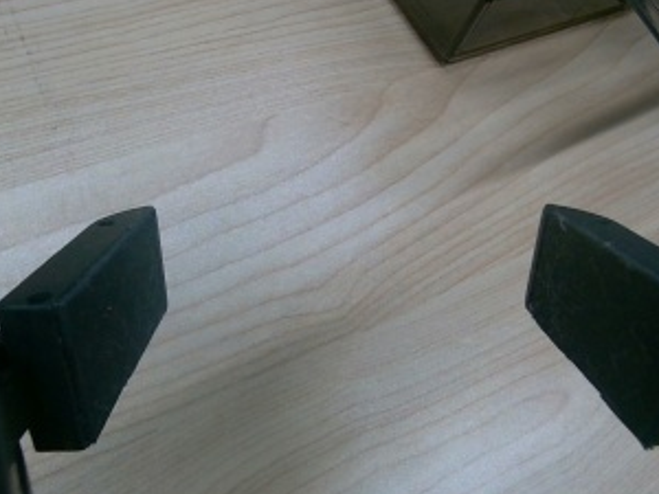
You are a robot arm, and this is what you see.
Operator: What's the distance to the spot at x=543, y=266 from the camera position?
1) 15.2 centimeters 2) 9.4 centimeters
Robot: 2
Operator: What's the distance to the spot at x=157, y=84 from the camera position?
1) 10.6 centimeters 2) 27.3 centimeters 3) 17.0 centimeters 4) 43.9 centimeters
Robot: 3
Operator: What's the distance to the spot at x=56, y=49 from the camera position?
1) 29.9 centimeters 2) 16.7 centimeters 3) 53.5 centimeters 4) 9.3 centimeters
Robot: 2
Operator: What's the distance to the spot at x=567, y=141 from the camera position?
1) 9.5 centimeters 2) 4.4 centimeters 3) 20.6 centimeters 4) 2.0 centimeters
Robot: 3
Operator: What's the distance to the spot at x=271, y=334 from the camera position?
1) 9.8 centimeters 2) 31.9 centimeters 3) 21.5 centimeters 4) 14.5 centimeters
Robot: 4
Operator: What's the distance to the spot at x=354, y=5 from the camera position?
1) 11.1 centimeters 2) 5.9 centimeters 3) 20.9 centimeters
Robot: 3
